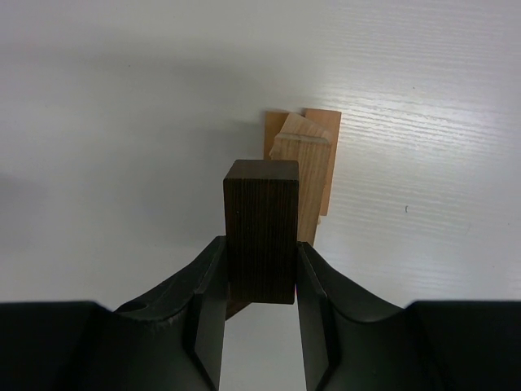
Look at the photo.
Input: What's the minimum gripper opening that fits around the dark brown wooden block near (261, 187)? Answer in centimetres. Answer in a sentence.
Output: A gripper closing on the dark brown wooden block near (261, 187) needs an opening of about 2.9 centimetres.
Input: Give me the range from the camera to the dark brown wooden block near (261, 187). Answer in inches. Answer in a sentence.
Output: From the viewpoint of this photo, the dark brown wooden block near (261, 187) is 4.9 inches away.
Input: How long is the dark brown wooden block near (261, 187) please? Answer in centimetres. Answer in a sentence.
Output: Along its longest axis, the dark brown wooden block near (261, 187) measures 6.3 centimetres.
